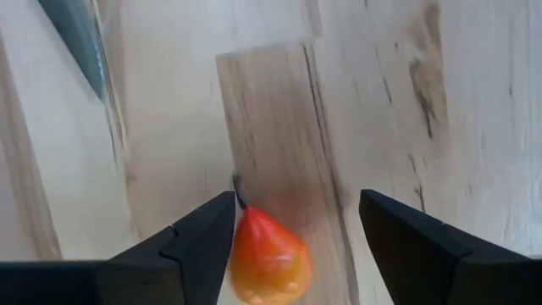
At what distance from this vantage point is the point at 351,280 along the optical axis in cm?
11.5

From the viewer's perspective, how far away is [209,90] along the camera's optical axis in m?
0.11

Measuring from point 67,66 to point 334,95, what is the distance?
112 millimetres

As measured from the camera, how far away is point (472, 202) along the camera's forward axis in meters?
0.11

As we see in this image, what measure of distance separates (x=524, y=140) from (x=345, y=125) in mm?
67

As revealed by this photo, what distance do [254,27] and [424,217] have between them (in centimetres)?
8.9

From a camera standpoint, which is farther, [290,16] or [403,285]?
[290,16]

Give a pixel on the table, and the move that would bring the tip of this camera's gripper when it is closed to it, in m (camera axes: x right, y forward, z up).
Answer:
(406, 101), offset (0.039, -0.004, 0.038)

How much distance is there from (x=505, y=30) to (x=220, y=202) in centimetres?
11.9

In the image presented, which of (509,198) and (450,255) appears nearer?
(450,255)

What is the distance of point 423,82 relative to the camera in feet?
0.34

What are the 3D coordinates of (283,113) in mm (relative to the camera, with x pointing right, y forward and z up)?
(3, 109, 15)

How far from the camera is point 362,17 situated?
103 millimetres

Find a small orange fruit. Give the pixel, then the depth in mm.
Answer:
[264, 256], 96 mm

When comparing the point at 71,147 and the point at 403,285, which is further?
the point at 71,147

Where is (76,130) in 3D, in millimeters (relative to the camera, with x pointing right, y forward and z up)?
(-86, 117, 10)

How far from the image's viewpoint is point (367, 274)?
0.373 feet

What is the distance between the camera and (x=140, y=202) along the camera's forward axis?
11.9 cm

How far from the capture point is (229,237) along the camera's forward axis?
3.75 inches
